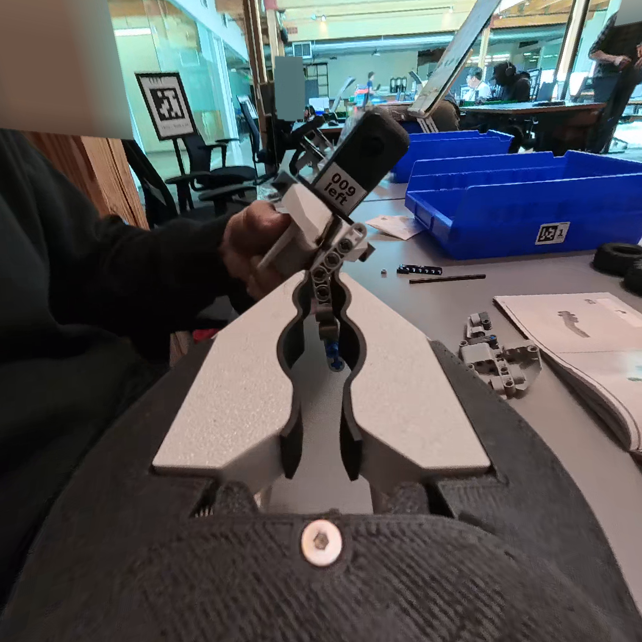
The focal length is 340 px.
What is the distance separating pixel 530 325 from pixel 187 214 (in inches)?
65.85

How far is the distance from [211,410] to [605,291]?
1.513ft

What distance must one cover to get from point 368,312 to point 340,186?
0.729 ft

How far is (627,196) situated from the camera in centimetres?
42.7

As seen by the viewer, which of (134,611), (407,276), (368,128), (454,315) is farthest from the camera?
(407,276)

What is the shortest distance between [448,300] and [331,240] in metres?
0.266

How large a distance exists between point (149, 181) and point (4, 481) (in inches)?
56.80

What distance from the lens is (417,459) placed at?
0.216 feet

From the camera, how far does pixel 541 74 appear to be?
4.011 m

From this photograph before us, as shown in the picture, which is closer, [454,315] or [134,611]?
[134,611]

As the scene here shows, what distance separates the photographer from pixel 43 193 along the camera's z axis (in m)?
0.311

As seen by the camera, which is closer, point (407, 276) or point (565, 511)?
point (565, 511)

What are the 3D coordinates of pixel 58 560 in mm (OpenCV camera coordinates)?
(-39, 35, 53)

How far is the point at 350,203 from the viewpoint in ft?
0.990

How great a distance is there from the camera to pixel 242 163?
4.711 metres

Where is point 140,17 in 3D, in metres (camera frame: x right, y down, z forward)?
(-2.280, -3.862, 4.151)

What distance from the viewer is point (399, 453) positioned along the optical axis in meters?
0.067

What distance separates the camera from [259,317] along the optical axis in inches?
4.06

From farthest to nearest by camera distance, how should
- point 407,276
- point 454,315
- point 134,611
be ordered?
1. point 407,276
2. point 454,315
3. point 134,611

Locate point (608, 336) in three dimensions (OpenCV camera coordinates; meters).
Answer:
(0.262, 0.013, 0.310)

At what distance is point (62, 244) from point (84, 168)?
0.459m

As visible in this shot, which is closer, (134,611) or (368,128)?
(134,611)

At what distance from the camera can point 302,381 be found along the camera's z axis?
0.953 ft
